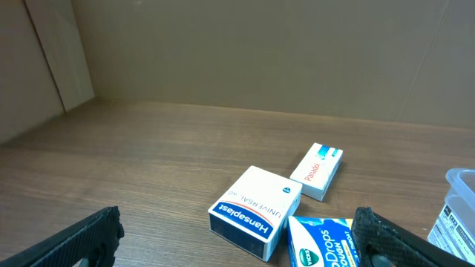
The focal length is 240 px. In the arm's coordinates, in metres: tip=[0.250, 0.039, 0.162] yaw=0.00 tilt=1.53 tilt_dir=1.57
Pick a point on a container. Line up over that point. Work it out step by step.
Container: pixel (459, 211)
Going straight down, the gripper lands: below the picture
Gap right in the picture ≈ 0.210 m
Gap up in the picture ≈ 0.097 m
Picture right, in the arm's axes = (cos(yaw), sin(yaw)) = (cos(0.00), sin(0.00)) = (1.000, 0.000)
Picture up, in the arm's axes = (-sin(yaw), cos(yaw)) = (0.000, 1.000)
Move = gap right * picture right + gap up * picture up = 0.210 * (1.000, 0.000) + 0.097 * (0.000, 1.000) = (0.210, 0.097) m
Target = tip + move = (0.250, 0.039) + (0.210, 0.097) = (0.460, 0.136) m
Length of the move = sqrt(0.210^2 + 0.097^2) = 0.231 m
Already lined up (within 0.02 m)? 0.231 >= 0.02, so no
